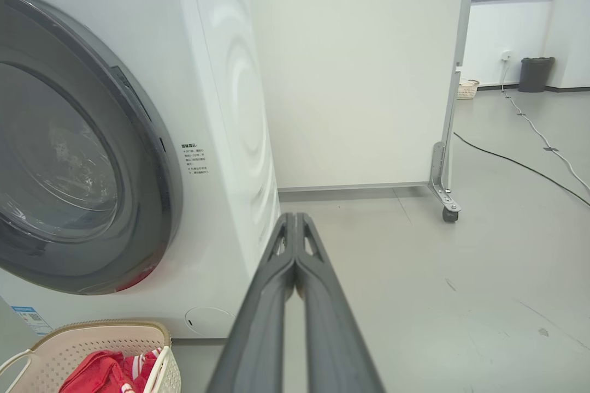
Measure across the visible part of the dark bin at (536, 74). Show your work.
True size ≈ 20.8 cm
Endpoints: (521, 72), (549, 76)
Size in pixels = sqrt((549 - 521)^2 + (76 - 72)^2) = 28 px
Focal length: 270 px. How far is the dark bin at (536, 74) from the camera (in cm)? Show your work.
Distance from the camera = focal length * true size / size in pixels = 270 * 20.8 / 28 = 200.6 cm
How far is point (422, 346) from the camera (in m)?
0.499
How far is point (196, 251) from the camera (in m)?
0.417
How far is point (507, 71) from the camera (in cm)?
229.4
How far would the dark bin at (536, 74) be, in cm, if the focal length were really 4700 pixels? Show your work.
Distance from the camera = focal length * true size / size in pixels = 4700 * 20.8 / 28 = 3491.4 cm
